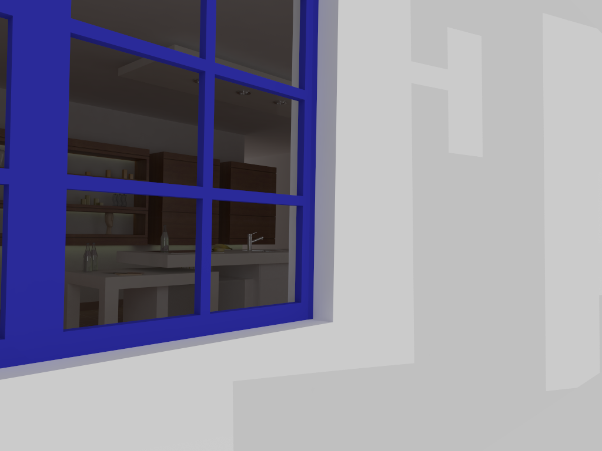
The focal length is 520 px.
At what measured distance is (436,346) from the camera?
209 cm

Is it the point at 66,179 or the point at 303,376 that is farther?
the point at 303,376

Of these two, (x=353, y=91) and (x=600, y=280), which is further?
(x=600, y=280)

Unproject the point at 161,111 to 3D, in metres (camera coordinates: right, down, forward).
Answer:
(-1.76, -1.45, 6.60)

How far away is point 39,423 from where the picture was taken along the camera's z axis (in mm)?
998

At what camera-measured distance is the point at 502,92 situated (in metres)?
2.56

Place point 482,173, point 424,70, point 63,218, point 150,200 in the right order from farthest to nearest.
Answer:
point 150,200, point 482,173, point 424,70, point 63,218

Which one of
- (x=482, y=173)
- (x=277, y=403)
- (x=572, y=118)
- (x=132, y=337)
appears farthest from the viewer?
(x=572, y=118)

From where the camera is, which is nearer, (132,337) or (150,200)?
(132,337)

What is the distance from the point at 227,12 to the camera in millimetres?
3582

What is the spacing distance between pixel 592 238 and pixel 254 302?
9.19 feet

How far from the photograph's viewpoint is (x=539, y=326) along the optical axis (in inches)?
116

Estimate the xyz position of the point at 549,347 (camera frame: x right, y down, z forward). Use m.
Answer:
(1.46, 0.72, 3.06)

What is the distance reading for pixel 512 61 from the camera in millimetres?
2640

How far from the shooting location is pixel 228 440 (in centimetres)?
133

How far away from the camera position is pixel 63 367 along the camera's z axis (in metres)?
1.04

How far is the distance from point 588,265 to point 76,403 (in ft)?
11.6

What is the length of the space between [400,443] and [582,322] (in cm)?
222

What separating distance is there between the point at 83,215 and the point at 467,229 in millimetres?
5164

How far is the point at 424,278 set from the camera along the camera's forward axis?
2026 mm

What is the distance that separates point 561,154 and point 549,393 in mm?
1439

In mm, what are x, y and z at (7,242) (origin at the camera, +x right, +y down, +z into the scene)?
(-580, 34, 1030)

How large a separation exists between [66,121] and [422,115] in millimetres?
1334
